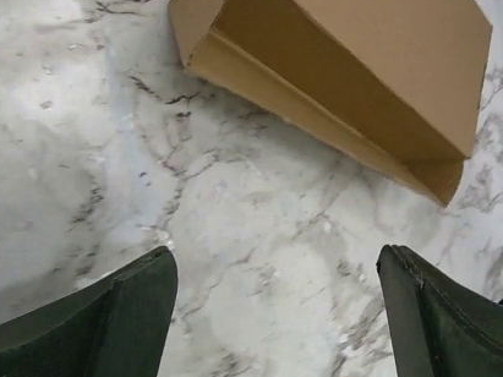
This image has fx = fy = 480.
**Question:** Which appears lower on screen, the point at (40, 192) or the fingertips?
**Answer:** the fingertips

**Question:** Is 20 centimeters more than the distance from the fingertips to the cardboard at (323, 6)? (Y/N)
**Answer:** Y

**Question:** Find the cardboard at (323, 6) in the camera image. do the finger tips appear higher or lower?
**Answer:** lower

